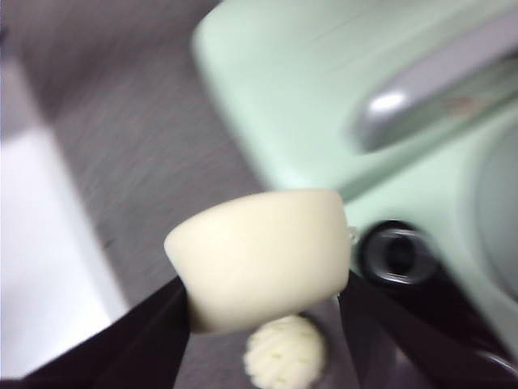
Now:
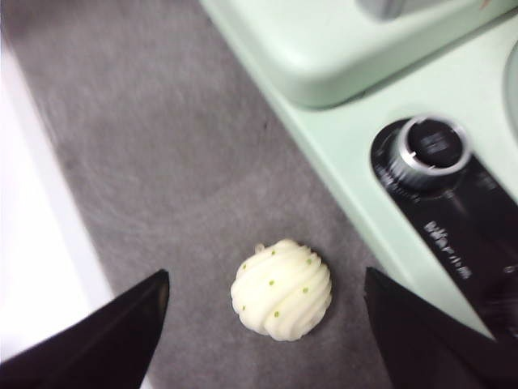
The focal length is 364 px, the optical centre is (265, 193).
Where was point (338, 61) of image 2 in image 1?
[326, 191]
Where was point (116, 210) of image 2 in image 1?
[148, 283]
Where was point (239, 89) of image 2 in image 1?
[247, 171]
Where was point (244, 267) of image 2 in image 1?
[253, 339]
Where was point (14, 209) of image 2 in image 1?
[65, 283]
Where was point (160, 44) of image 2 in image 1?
[178, 129]
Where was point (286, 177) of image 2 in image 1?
hidden
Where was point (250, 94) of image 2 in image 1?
[256, 176]
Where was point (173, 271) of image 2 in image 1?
[198, 337]
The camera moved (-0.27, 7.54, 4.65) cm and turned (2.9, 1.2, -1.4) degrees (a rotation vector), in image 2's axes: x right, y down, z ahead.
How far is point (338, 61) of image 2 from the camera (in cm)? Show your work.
Match in image 1: (326, 191)
Lens distortion: small
Corrected for the turn = (326, 191) rotated by (-2.9, -1.2, 1.4) degrees = (318, 211)
Shift in y = 211 - 61 = 150 px
Pixels from centre = 211 - 193 = 18 px
Depth = (focal length * move down - pixels from centre * move ahead) / shift = (364 * 7.54 - 18 * 4.65) / 150 = (2744.56 - 83.7) / 150 = 2660.86 / 150 = 17.7 cm
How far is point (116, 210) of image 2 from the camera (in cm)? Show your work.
Match in image 1: (148, 283)
Lens distortion: small
Corrected for the turn = (148, 283) rotated by (-2.9, -1.2, 1.4) degrees = (135, 300)
Shift in y = 300 - 210 = 90 px
Pixels from centre = 300 - 193 = 107 px
Depth = (focal length * move down - pixels from centre * move ahead) / shift = (364 * 7.54 - 107 * 4.65) / 90 = (2744.56 - 497.55) / 90 = 2247.01 / 90 = 25.0 cm
